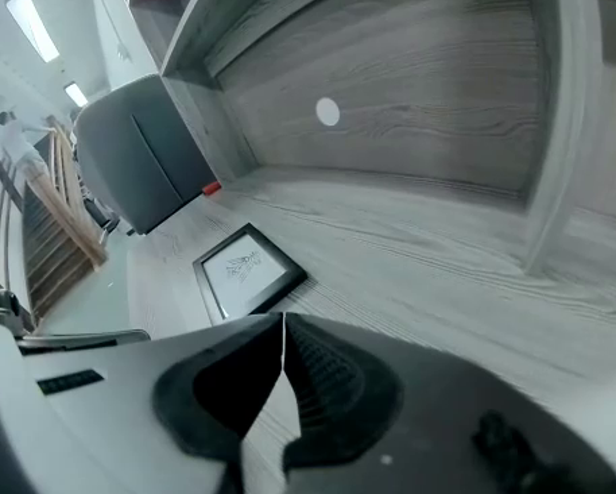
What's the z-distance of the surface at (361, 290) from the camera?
19.7 cm.

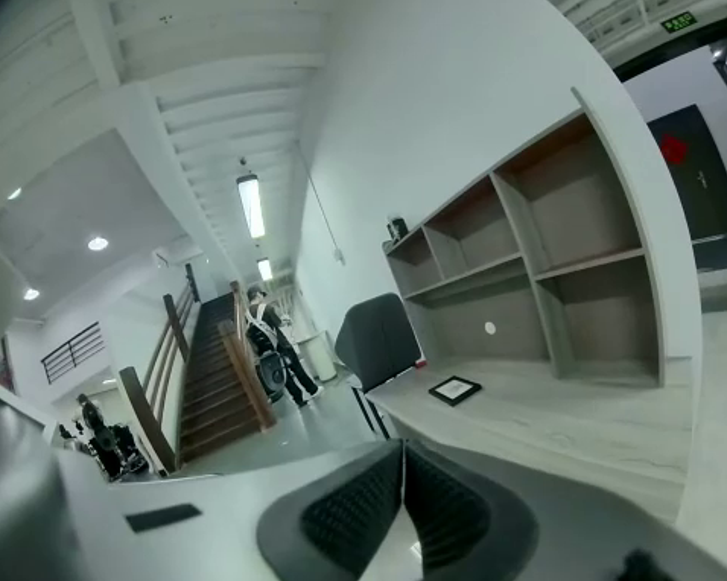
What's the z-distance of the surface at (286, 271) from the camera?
446.2 cm.

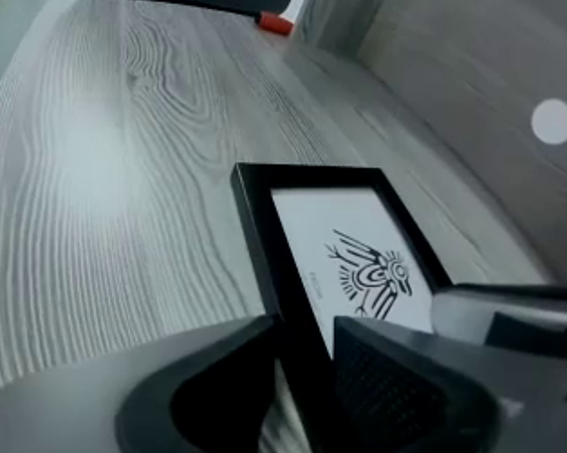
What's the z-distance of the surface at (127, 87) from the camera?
16.9 cm.

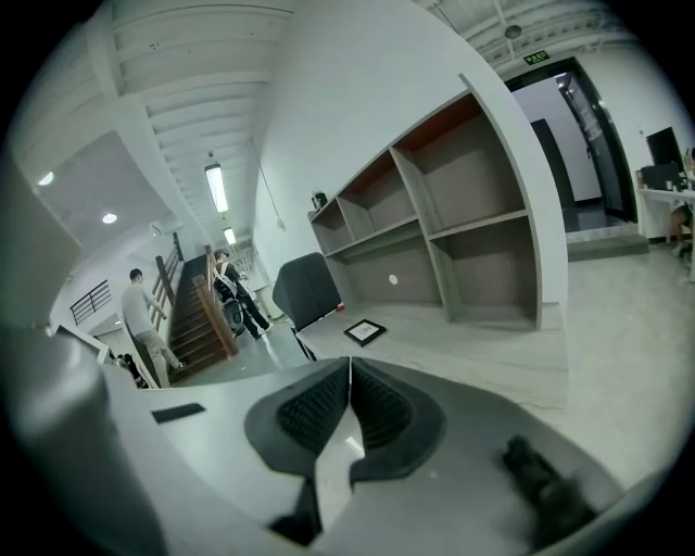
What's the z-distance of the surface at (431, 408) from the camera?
5.1 cm.

